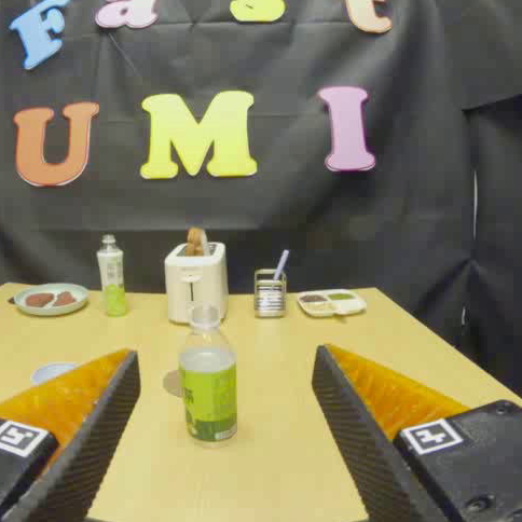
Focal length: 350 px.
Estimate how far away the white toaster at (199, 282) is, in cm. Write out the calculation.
Actual size ~ 13.2 cm
Edges: (165, 284), (226, 281)
Apparent size = sqrt((226 - 165)**2 + (284 - 281)**2) = 61 px
Depth = focal length * actual size / apparent size = 350 * 13.2 / 61 = 75.7 cm
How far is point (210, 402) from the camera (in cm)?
30.8
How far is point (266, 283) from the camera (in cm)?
77.4
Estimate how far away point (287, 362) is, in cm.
53.5
